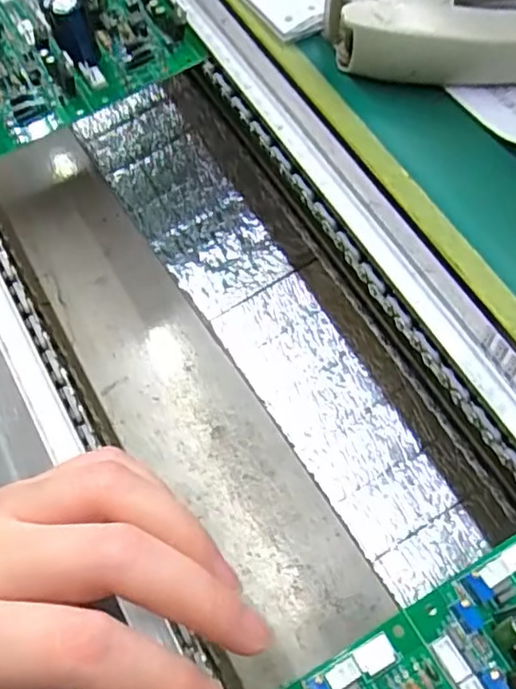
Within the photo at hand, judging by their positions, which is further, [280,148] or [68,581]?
[280,148]

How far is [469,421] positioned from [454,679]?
9.2 centimetres

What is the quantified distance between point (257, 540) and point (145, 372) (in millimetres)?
117

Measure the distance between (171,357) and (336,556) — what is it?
0.15 m

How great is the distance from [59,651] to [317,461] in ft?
0.69

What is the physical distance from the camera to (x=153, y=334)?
15.00 inches

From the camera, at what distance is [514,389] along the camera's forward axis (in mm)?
227

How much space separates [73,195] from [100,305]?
0.304 feet

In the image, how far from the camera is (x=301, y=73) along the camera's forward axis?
29.3 cm

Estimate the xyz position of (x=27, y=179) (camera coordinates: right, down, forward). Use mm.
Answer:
(-165, -117, 462)

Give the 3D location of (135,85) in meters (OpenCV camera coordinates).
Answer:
(-0.062, -0.131, 0.330)

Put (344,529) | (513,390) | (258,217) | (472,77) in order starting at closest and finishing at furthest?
(513,390), (472,77), (344,529), (258,217)

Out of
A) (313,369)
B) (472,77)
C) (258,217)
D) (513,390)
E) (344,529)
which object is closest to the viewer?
(513,390)

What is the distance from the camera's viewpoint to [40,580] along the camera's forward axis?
0.472 feet

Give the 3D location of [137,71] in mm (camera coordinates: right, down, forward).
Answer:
(-60, -136, 323)

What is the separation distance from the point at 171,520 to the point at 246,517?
17.3cm

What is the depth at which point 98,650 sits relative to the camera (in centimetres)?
13.3

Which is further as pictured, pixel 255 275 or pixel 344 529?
pixel 255 275

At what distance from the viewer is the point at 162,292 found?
15.54 inches

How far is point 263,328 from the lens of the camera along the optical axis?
366 millimetres

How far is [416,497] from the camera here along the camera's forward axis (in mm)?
315

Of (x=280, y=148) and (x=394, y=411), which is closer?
(x=280, y=148)

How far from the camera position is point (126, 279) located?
403mm
